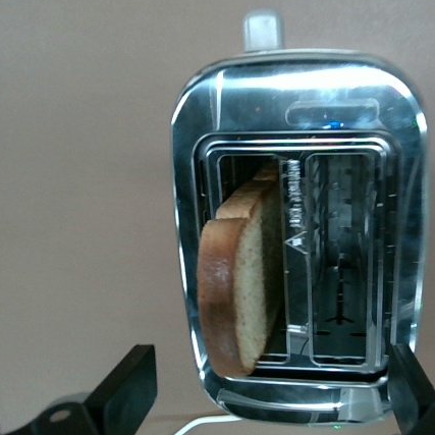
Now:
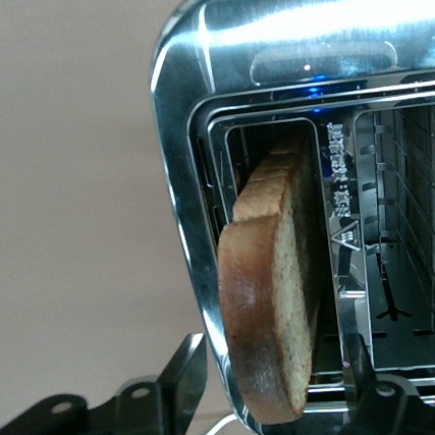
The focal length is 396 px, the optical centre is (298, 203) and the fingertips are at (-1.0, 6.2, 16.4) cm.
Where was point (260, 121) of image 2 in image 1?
[244, 153]
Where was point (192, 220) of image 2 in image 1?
[187, 218]
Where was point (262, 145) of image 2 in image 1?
[248, 173]
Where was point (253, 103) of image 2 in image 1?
[239, 140]
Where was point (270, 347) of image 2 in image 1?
[228, 306]
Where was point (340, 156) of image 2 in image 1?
[296, 183]
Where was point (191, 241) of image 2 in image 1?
[184, 234]
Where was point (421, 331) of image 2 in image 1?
[356, 333]
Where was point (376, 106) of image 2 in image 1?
[322, 151]
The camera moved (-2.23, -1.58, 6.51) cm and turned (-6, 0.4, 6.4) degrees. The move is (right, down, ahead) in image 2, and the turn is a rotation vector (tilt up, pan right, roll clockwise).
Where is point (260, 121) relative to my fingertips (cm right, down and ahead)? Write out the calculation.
Same point in image 1: (244, 153)
Lens distortion: small
Without the rotation = (244, 153) rotated by (6, -0.4, -6.4) degrees = (232, 117)
Disparity in x = 232 - 260 = -28 px
Pixels from centre = 232 - 298 = -66 px
Depth = (focal length * move right - pixels from centre * move ahead) / disparity = (396 * (-2.23) - (-66) * 6.51) / (-28) = (-883.08 - (-429.66)) / (-28) = -453.42 / (-28) = 16.2 cm
Right of the camera = (x - centre x) * depth / focal length = (260 - 298) * 16.2 / 396 = -1.6 cm
Down from the camera = (y - centre y) * depth / focal length = (121 - 203) * 16.2 / 396 = -3.4 cm
From the fingertips = (right, down, depth) - fingertips = (-1.6, -3.4, 16.2) - (-1.0, 6.2, 16.4) = (-0.6, -9.6, -0.2) cm
Between the fingers? no
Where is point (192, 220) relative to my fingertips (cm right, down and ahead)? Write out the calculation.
Same point in image 1: (187, 218)
Lens distortion: small
Without the rotation = (187, 218) rotated by (6, -0.4, -6.4) degrees = (184, 189)
Disparity in y = 189 - 220 = -31 px
Pixels from centre = 189 - 203 = -14 px
Depth = (focal length * move down - pixels from centre * move ahead) / disparity = (396 * (-1.58) - (-14) * 6.51) / (-31) = (-625.68 - (-91.14)) / (-31) = -534.54 / (-31) = 17.2 cm
Right of the camera = (x - centre x) * depth / focal length = (192 - 298) * 17.2 / 396 = -4.6 cm
Down from the camera = (y - centre y) * depth / focal length = (220 - 203) * 17.2 / 396 = 0.7 cm
From the fingertips = (right, down, depth) - fingertips = (-4.6, 0.7, 17.2) - (-1.0, 6.2, 16.4) = (-3.6, -5.5, 0.8) cm
Between the fingers? no
